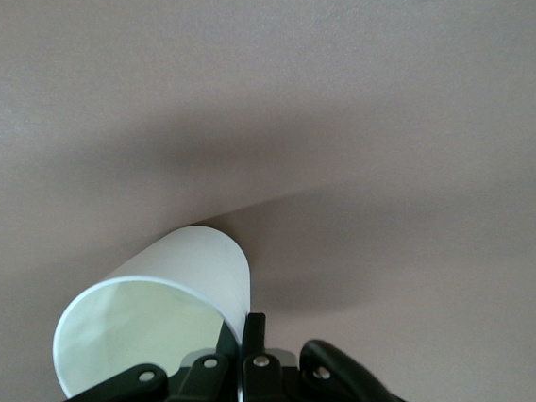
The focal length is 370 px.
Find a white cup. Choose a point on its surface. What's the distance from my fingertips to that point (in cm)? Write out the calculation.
Where the fingertips would meet: at (243, 331), depth ~ 16.4 cm
White cup: at (161, 309), depth ~ 21.2 cm
Ahead = object depth - fingertip depth = 21.2 - 16.4 = 4.8 cm
Right of the fingertips ~ -5.1 cm
Down from the fingertips ~ 0.5 cm
Distance = sqrt(ahead**2 + right**2 + down**2) = sqrt(4.8**2 + (-5.1)**2 + 0.5**2) = 7.0 cm
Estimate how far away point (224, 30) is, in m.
0.17
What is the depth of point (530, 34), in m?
0.17
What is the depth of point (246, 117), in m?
0.18
